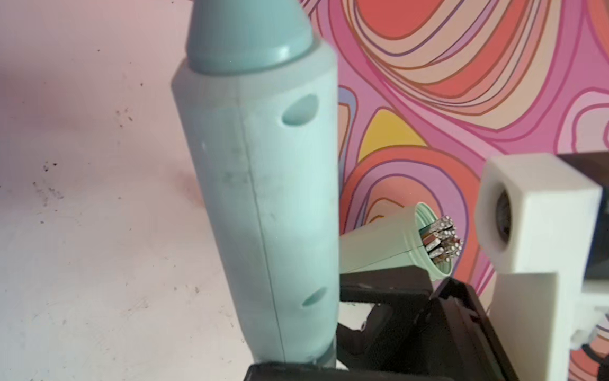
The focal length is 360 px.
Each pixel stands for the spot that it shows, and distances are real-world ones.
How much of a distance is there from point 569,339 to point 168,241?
32.9cm

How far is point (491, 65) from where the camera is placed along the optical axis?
54.1 cm

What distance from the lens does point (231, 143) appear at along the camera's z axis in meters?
0.09

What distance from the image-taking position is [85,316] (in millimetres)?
270

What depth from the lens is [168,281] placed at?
1.118 feet

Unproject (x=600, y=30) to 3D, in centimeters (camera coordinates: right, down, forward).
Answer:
(34.5, -17.4, 48.1)

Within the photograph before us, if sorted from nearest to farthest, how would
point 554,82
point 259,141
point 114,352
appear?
1. point 259,141
2. point 114,352
3. point 554,82

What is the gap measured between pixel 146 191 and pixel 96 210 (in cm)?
6.0

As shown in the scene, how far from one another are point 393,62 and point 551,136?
0.785 feet

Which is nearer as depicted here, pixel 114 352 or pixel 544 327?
pixel 544 327

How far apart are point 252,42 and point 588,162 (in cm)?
12.3

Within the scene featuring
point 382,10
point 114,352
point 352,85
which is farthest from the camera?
point 352,85

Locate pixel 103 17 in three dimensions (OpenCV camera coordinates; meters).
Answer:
(-0.244, -0.193, 0.417)

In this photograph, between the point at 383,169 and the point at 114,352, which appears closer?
the point at 114,352

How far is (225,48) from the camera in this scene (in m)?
0.08

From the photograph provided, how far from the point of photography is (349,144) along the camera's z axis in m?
0.67

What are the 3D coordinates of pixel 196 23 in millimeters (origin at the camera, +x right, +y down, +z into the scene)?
(-26, -36, 84)

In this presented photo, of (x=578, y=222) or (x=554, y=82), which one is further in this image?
(x=554, y=82)

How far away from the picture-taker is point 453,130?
0.58m

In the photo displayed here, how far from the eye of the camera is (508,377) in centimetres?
15.2

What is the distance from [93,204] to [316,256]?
282 mm

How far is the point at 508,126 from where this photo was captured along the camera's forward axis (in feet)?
1.77

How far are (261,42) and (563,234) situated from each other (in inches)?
4.35
